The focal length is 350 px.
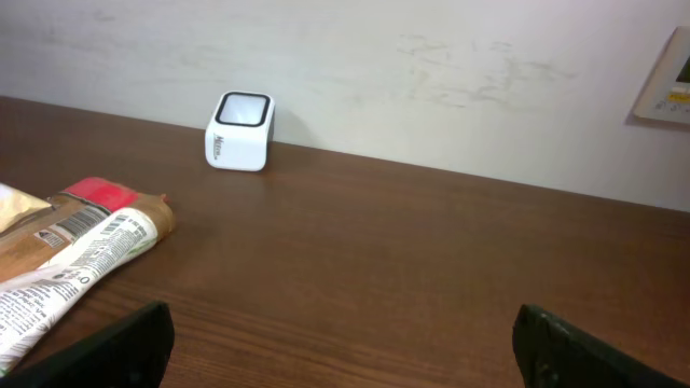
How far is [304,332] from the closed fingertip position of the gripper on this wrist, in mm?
218

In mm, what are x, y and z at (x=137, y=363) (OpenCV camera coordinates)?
(-47, 40, 80)

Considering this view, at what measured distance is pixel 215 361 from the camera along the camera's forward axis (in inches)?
10.34

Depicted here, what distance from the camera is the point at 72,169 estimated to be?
1.593ft

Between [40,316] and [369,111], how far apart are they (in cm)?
49.4

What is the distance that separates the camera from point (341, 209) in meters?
0.473

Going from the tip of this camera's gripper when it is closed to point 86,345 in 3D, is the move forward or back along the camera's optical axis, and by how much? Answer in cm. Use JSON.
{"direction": "back", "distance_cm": 2.7}

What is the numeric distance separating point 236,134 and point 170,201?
13.3 centimetres

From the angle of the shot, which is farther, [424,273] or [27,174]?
[27,174]

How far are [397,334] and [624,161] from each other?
0.522 meters

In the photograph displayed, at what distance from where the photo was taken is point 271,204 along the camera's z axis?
464mm

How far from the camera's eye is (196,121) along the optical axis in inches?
25.97

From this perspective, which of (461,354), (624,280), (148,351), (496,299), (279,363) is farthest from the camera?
(624,280)

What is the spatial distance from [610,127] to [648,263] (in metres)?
0.221

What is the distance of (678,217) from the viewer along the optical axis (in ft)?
1.878

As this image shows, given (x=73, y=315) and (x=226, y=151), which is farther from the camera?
(x=226, y=151)

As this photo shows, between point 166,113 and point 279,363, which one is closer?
point 279,363

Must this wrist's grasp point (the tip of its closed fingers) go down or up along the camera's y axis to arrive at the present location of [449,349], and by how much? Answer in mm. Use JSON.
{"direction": "down", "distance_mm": 99}

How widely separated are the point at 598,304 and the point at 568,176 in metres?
0.294

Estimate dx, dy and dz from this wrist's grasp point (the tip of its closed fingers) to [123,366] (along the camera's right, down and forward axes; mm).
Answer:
(-47, 3, -20)

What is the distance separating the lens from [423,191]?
0.548m

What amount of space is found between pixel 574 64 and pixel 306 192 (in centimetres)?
43.9

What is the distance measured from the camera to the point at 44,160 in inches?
19.73

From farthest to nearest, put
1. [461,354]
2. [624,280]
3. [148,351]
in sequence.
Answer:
[624,280] > [461,354] > [148,351]

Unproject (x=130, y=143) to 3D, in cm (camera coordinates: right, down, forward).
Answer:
(-35.2, -8.2, 58.0)

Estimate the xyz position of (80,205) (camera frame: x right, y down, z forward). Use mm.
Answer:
(-268, 13, 354)

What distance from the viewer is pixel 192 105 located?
64.5cm
